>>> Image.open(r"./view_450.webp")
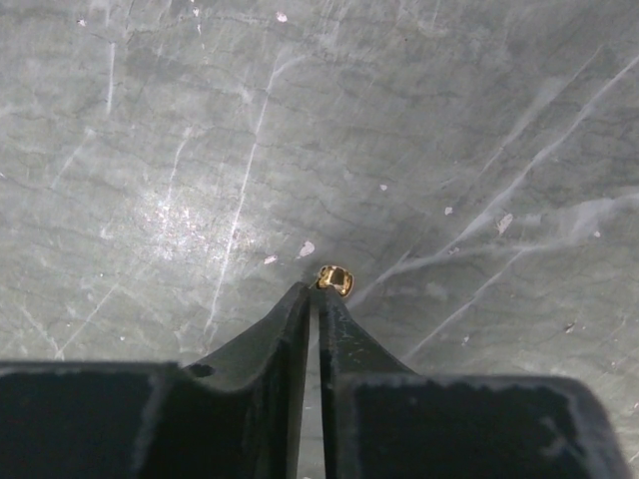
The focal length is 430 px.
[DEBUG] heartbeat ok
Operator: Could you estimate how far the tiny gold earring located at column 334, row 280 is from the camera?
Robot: Approximately 0.150 m.
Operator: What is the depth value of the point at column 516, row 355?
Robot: Approximately 0.158 m.
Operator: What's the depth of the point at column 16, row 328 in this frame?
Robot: Approximately 0.162 m.
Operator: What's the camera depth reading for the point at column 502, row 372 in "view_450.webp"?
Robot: Approximately 0.161 m.
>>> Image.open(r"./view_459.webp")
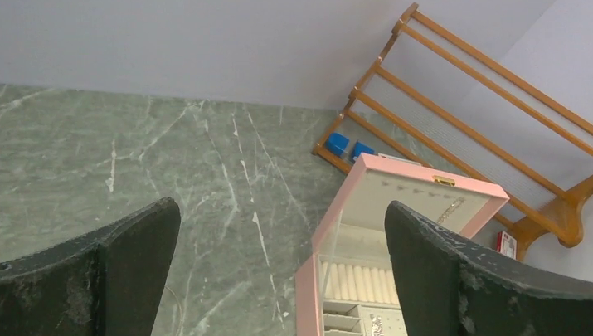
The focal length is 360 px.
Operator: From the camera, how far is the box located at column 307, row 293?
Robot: Approximately 0.515 m.
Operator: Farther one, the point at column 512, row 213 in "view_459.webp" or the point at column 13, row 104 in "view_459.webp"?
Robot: The point at column 512, row 213 in "view_459.webp".
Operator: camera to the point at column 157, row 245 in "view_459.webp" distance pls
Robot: Approximately 0.125 m.
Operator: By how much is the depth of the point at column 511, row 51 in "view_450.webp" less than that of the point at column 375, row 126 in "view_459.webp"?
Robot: 0.718 m.
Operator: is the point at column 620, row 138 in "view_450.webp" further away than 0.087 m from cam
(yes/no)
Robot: Yes.
